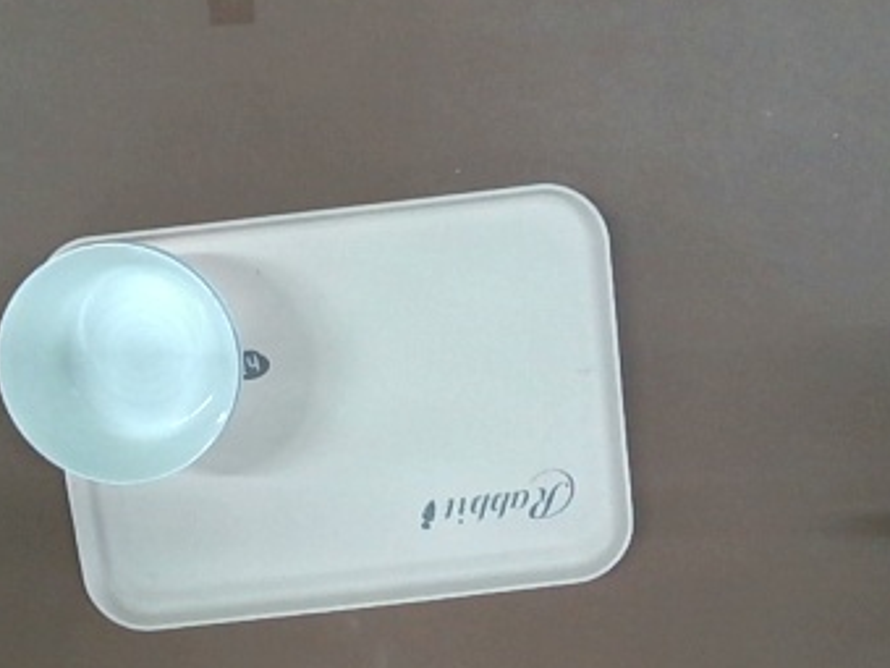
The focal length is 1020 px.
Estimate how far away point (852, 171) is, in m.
0.54
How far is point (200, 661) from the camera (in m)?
0.58
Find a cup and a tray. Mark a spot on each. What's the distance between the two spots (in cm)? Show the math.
Cup: at (113, 362), depth: about 53.7 cm
Tray: at (438, 368), depth: about 55.5 cm
Offset across the image: about 17.2 cm
Depth offset = 55.5 - 53.7 = 1.8 cm
Straight-line distance = sqrt(offset across the image^2 + depth offset^2) = sqrt(17.2^2 + 1.8^2) = 17.3 cm
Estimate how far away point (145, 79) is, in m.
0.53
